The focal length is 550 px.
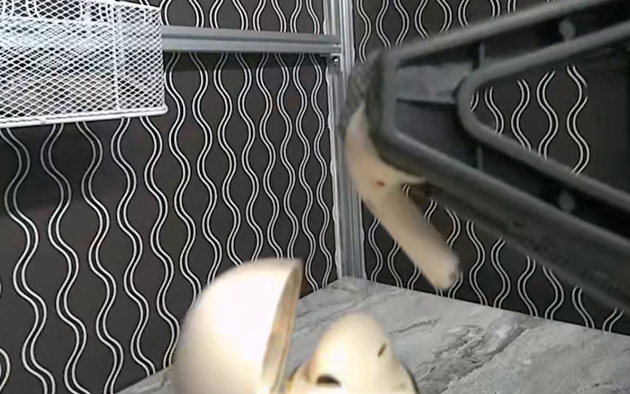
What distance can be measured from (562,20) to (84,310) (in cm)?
70.0

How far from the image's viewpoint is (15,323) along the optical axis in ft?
2.095

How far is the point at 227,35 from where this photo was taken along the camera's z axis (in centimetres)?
77.7

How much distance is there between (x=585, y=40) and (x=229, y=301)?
6.8cm

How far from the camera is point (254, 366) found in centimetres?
7.5

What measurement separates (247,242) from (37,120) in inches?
16.72

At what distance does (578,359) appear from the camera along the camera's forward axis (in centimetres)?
65.3

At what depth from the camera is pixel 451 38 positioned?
0.083 metres

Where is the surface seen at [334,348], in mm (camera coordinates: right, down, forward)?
(3, 21, 86)

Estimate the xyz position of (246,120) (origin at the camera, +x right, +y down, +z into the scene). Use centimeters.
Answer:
(-10.4, -11.6, 86.3)

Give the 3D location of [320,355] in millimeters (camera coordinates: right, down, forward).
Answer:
(1, 22, 86)

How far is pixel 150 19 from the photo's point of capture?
0.590 metres

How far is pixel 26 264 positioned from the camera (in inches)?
25.24

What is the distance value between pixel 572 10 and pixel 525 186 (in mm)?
28

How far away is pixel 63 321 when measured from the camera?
2.216ft

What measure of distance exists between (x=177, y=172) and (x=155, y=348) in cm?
22.0

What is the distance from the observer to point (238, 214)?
860mm
